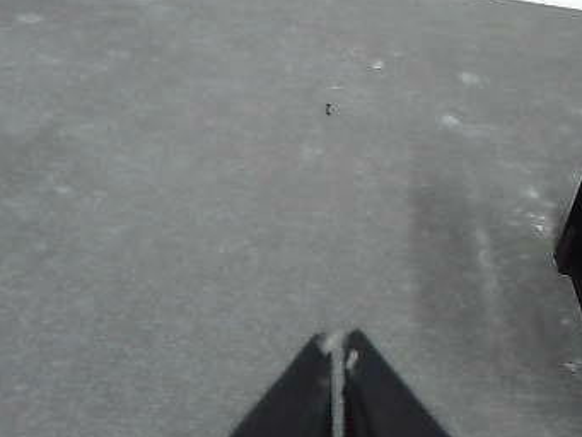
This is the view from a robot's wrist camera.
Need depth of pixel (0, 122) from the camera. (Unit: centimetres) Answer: Around 41.7 cm.
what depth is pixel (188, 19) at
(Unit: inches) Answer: Depth: 22.4 in.
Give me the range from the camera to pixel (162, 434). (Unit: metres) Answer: 0.263 m or so.
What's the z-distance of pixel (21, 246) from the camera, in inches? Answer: Pixel (21, 246) sits about 13.2 in away.
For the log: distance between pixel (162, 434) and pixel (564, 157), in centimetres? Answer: I get 30.0 cm.
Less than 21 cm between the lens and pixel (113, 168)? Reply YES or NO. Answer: NO
